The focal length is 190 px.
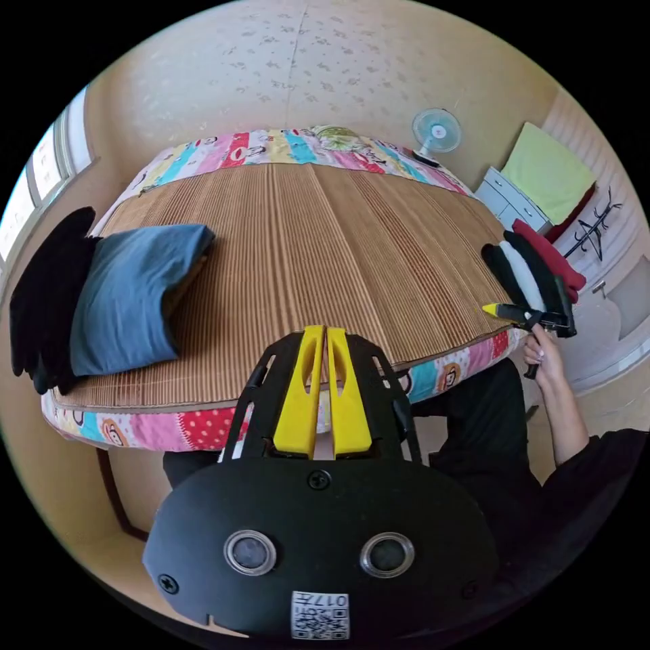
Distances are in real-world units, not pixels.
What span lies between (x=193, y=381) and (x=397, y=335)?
36.7 centimetres

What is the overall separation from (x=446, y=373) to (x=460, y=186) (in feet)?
4.755

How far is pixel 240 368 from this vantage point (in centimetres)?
27.7

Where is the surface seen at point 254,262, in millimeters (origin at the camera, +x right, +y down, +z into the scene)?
(-150, -144, 369)

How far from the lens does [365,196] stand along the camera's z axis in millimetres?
576

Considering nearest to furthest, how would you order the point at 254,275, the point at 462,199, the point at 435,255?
1. the point at 254,275
2. the point at 435,255
3. the point at 462,199

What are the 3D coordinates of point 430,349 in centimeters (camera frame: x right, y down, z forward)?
(21.1, 3.6, 35.4)

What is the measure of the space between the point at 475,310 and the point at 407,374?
1.017 feet

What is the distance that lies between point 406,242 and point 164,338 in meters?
0.600

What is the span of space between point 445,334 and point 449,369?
7.6 centimetres

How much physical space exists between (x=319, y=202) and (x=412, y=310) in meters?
0.414

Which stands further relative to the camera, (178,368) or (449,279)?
(449,279)

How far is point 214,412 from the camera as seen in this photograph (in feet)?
0.812

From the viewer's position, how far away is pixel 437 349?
35.6cm

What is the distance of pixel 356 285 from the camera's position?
1.248 ft

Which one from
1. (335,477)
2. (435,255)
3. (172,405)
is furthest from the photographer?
(435,255)

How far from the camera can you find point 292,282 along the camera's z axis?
1.180ft

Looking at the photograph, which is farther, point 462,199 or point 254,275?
point 462,199

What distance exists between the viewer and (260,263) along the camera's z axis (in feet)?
1.212

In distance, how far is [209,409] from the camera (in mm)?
248

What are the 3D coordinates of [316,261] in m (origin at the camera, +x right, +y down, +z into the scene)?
(-0.022, -0.150, 0.393)

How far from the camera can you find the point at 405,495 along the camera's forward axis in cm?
4.1
